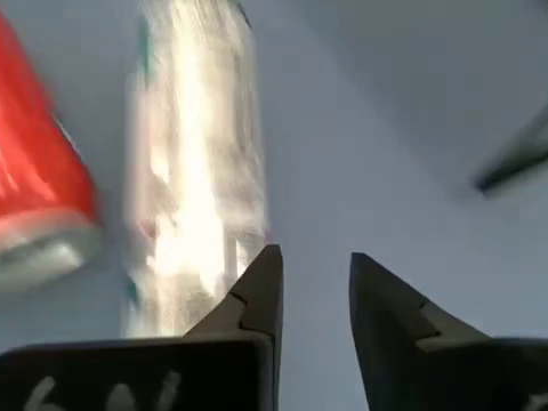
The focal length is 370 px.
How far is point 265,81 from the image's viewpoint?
0.712ft

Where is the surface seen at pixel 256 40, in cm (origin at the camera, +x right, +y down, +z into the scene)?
(-1.1, -10.0, 22.6)

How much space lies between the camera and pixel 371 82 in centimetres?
23.1

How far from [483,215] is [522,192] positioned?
36 millimetres

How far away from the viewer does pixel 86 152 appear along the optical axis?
0.605 ft

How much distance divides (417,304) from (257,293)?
0.032 metres

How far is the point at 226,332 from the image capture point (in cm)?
6.1

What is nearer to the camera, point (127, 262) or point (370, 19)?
point (127, 262)

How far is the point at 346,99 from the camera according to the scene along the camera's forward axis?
0.732 ft

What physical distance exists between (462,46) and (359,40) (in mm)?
80

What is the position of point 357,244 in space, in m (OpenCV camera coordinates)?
(0.044, 0.021, 0.192)

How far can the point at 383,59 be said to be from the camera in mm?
239

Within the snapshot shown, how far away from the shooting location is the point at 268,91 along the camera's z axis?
21.5cm

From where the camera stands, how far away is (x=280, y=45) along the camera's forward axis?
228 mm

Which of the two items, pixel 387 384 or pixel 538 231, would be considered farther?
pixel 538 231

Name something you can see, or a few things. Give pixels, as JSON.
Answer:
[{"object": "silver can", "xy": [191, 171]}]

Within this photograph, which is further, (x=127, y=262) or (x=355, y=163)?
(x=355, y=163)

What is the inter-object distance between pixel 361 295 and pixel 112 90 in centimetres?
17.3
